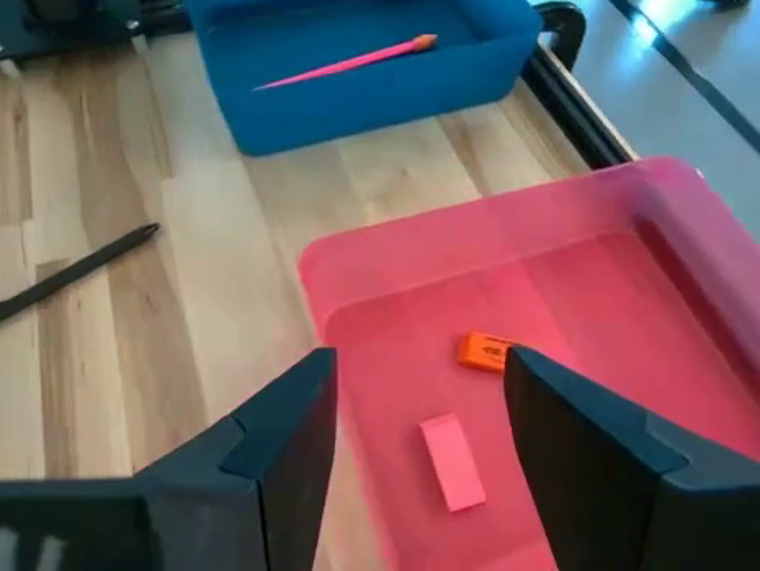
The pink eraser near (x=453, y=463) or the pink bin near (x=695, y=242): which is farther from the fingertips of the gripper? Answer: The pink bin.
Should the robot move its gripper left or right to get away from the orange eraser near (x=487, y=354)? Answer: Left.
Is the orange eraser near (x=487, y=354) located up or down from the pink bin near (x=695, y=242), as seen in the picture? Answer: Down.
